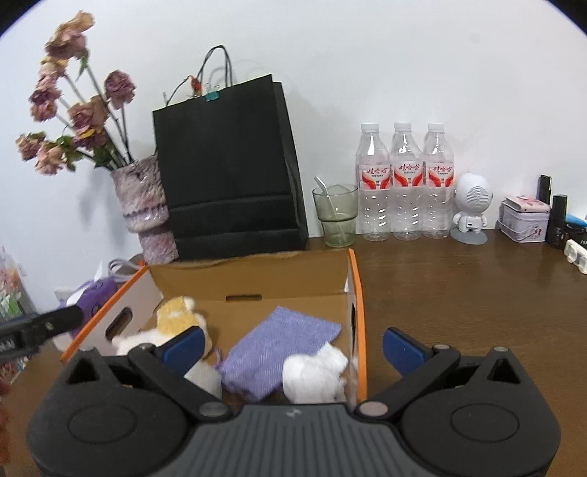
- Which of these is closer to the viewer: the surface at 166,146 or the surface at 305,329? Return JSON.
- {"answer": "surface at 305,329"}
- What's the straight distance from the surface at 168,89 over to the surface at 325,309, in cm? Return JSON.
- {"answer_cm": 56.9}
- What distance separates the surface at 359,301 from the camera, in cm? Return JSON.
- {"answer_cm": 25.4}
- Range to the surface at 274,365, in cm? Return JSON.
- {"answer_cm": 27.6}
